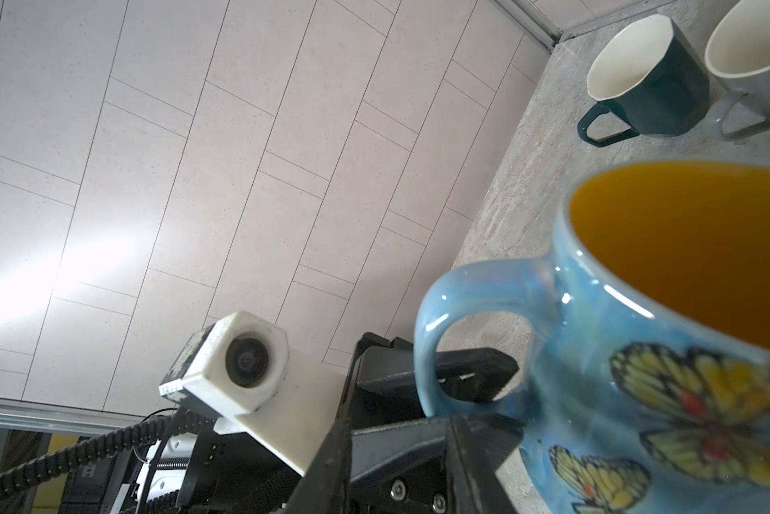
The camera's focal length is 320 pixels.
Q1. In this photo, is the mug at (647, 78) on the left or the right side of the gripper?
A1. Right.

Q2. Would a person carrying the mug at (647, 78) over to the ribbed black conduit at (142, 434) have to move it toward the right or the left side of the photo?
A2. Left.

Q3. In screen terms, is the mug at (647, 78) up or down from the ribbed black conduit at (142, 434)?
A3. Up.

Q4. Would getting the ribbed black conduit at (142, 434) to the mug at (647, 78) involve moving it closer to the camera or farther from the camera?
A4. Farther.

